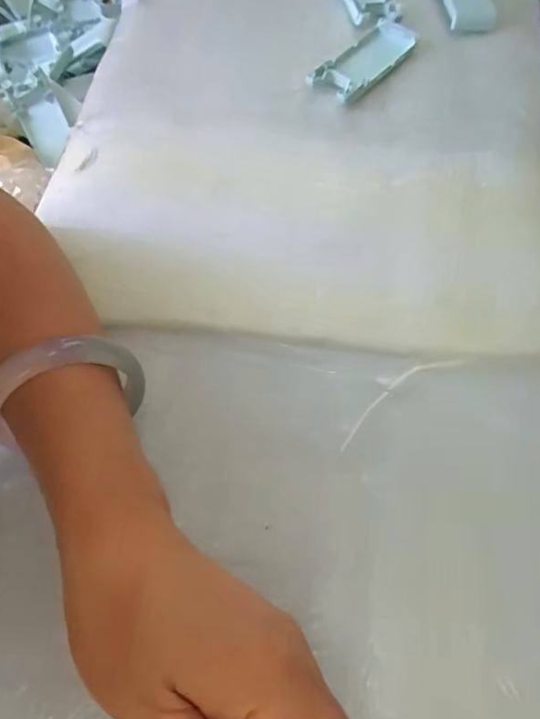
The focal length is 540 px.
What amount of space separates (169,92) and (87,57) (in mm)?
173

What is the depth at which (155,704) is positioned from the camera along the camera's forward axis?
0.518 ft

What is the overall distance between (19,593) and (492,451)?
0.24 m

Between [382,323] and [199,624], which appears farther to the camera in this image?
[382,323]

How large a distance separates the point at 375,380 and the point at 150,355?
5.07 inches

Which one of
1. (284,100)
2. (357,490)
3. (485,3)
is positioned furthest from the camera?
(485,3)

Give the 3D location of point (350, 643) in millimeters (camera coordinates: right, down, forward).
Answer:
(37, 132, 253)

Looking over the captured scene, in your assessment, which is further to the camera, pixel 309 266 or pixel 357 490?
pixel 309 266

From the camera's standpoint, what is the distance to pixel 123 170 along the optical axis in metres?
0.37

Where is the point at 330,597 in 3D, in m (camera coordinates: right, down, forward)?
(0.029, 0.115, 0.263)

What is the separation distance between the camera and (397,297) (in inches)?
12.78

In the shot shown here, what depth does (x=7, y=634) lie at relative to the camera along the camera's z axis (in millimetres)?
242

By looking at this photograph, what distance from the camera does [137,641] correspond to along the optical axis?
0.549 feet

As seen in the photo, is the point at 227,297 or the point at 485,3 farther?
the point at 485,3

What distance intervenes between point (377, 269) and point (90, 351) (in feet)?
0.58

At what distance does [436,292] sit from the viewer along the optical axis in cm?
32.4

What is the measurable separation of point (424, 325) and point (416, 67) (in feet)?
0.82

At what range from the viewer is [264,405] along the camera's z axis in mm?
305

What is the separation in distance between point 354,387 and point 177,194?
177 mm

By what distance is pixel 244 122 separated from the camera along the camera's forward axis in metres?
0.41

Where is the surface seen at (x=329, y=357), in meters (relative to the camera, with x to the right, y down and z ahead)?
(0.035, -0.001, 0.314)

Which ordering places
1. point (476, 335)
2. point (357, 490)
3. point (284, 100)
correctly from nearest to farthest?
point (357, 490) → point (476, 335) → point (284, 100)

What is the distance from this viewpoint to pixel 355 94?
416 millimetres
